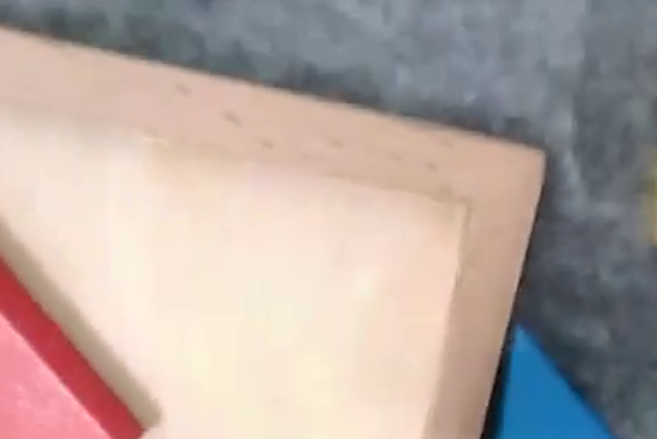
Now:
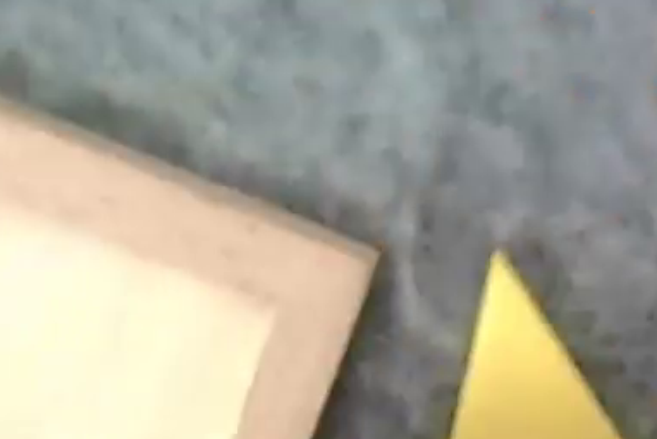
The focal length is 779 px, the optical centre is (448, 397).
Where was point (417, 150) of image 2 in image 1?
[564, 57]
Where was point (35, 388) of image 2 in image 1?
[281, 320]
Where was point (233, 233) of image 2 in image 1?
[432, 151]
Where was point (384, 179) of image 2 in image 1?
[540, 88]
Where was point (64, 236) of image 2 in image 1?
[293, 187]
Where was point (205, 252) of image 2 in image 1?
[412, 171]
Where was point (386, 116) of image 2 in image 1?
[536, 33]
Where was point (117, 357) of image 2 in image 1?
[343, 281]
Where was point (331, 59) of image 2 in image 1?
out of view
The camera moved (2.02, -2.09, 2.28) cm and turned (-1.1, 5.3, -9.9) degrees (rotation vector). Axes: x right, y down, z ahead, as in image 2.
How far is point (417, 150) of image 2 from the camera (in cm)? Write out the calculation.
In image 1: (564, 57)
Lens distortion: small
Corrected for the turn = (564, 57) rotated by (1.1, -5.3, 9.9) degrees = (550, 62)
Shift in x = 550 - 417 = 133 px
Pixels from centre = 550 - 448 = 102 px
Depth = (focal length * move right - pixels from centre * move ahead) / shift = (779 * 2.02 - 102 * 2.28) / 133 = (1573.58 - 232.56) / 133 = 1341.02 / 133 = 10.1 cm
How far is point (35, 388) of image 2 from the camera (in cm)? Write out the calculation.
In image 1: (281, 320)
Lens distortion: small
Corrected for the turn = (281, 320) rotated by (1.1, -5.3, 9.9) degrees = (221, 268)
Shift in x = 221 - 35 = 186 px
Pixels from centre = 221 - 448 = -227 px
Depth = (focal length * move right - pixels from centre * move ahead) / shift = (779 * 2.02 - (-227) * 2.28) / 186 = (1573.58 - (-517.56)) / 186 = 2091.14 / 186 = 11.2 cm
